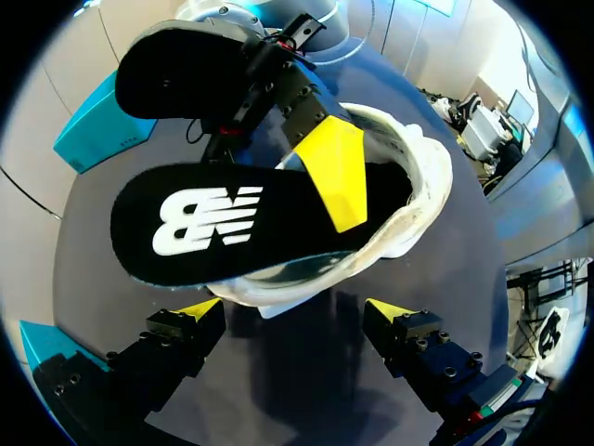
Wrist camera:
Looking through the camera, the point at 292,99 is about 0.077 meters away.
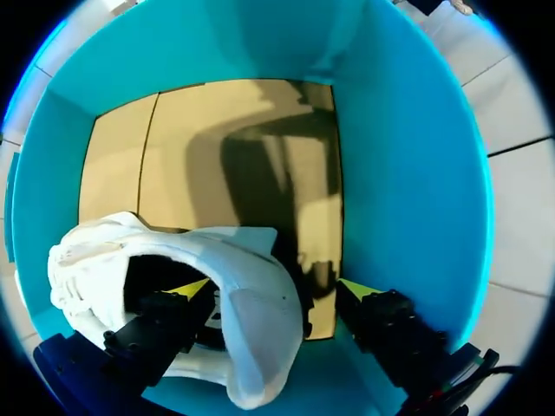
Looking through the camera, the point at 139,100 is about 0.162 meters away.
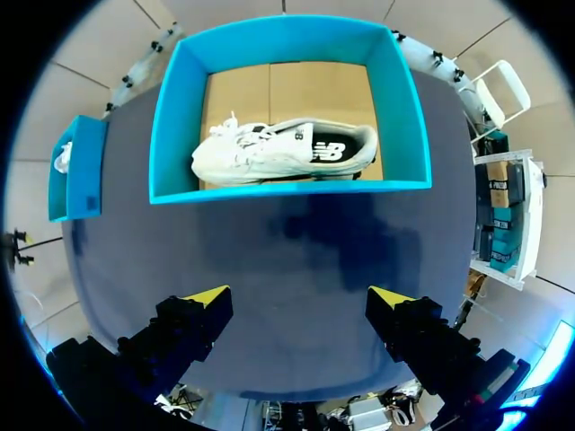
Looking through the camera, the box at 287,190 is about 0.197 meters away.
